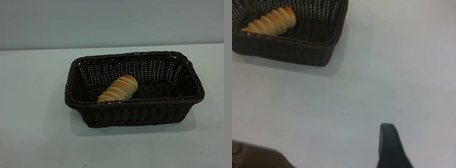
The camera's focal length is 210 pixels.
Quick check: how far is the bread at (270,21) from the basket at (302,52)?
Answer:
0.128m
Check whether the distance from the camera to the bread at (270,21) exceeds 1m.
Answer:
no
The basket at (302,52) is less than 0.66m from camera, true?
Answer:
yes
